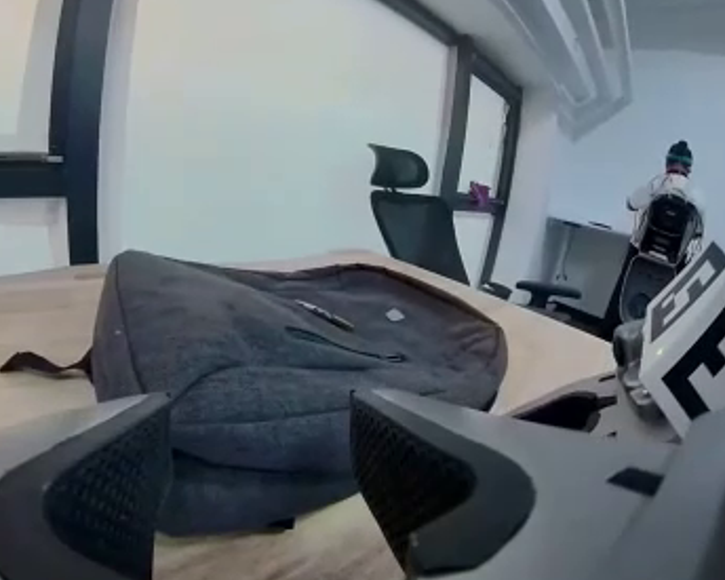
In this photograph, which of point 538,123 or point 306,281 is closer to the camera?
point 306,281

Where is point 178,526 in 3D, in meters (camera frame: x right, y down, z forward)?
(-0.088, 0.135, 0.138)

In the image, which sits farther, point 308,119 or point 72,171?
point 308,119

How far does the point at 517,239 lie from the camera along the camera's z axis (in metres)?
2.35

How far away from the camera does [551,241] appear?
2630mm

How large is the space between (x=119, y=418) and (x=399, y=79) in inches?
58.87

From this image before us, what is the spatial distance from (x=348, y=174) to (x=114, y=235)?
0.86 metres

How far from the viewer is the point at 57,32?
1.088 feet

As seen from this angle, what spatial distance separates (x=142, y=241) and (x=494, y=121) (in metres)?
2.16

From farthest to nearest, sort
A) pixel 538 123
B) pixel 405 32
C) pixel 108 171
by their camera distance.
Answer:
pixel 538 123 > pixel 405 32 > pixel 108 171

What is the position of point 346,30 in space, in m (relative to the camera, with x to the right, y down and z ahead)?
(0.004, -0.924, 0.945)

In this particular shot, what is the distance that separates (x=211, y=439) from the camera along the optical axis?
13.2 cm

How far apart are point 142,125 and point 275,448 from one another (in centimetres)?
84.7

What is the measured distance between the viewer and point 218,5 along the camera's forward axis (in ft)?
2.00

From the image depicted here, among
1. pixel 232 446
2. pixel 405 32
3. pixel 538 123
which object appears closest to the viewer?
pixel 232 446

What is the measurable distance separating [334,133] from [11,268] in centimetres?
110.4

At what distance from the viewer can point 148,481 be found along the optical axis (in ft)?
0.22

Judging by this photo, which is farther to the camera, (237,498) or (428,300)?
(428,300)

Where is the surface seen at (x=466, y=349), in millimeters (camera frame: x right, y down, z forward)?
(114, 65, 363)

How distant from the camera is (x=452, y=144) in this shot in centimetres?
159.1

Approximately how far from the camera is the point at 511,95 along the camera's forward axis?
197.2cm

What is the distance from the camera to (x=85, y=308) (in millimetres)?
304

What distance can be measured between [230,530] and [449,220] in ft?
4.37
